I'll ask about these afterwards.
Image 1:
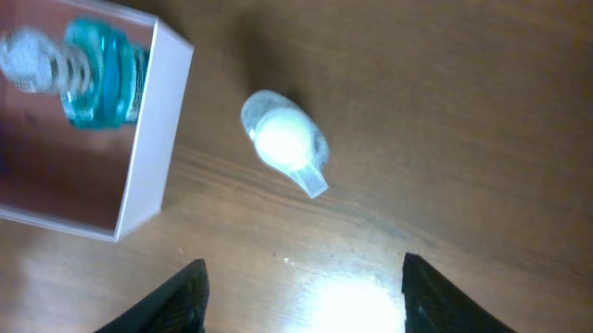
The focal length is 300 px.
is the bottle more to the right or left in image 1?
left
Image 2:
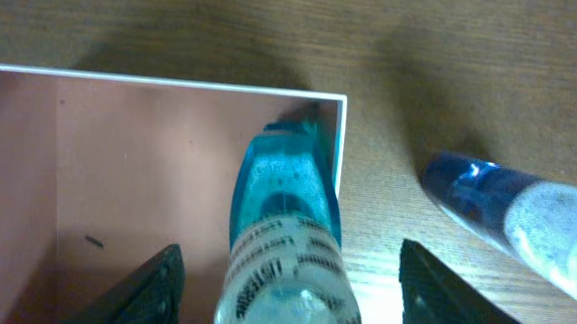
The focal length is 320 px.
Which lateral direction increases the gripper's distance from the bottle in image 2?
left
